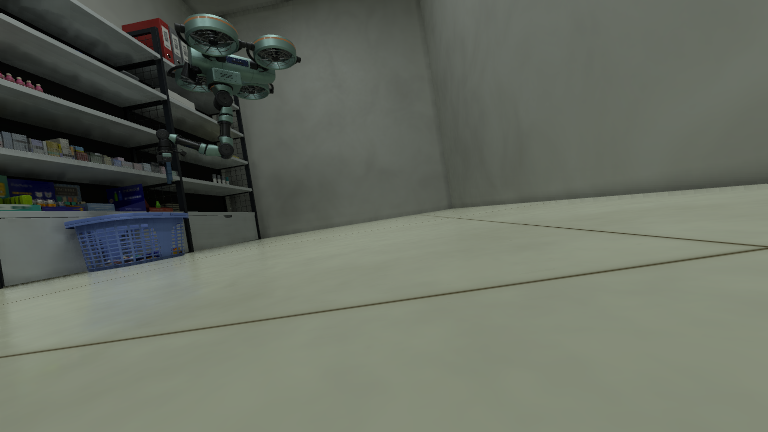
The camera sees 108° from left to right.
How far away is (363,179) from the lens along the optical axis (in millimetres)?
2975

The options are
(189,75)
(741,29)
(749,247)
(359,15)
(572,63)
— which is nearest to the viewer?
(749,247)

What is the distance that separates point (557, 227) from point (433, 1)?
2.699 metres

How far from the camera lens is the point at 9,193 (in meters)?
1.175

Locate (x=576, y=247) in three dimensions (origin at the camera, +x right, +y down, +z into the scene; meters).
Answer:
(0.135, 0.022, 0.198)

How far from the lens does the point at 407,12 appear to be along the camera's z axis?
2.930 m

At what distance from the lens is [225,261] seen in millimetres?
598

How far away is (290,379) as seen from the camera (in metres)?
0.084

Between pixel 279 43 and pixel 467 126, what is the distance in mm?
1261

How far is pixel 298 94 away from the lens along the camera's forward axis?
3.003 m

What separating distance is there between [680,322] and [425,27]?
3.380 m

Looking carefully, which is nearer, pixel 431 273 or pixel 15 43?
pixel 431 273

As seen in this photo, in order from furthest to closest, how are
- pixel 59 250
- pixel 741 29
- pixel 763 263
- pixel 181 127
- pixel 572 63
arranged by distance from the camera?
1. pixel 181 127
2. pixel 59 250
3. pixel 572 63
4. pixel 741 29
5. pixel 763 263

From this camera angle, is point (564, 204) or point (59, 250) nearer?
point (564, 204)

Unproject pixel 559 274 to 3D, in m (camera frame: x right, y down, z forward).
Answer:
(0.089, 0.030, 0.143)

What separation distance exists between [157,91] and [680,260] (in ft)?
8.218

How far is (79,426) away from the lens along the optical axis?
0.252 ft

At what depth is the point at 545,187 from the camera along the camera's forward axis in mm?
1050

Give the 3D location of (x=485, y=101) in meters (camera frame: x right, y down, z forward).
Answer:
(0.546, -0.616, 1.519)

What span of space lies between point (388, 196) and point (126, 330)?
9.233 ft

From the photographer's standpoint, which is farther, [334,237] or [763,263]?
[334,237]

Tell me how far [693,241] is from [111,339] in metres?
0.335

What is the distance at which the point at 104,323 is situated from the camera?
196 mm
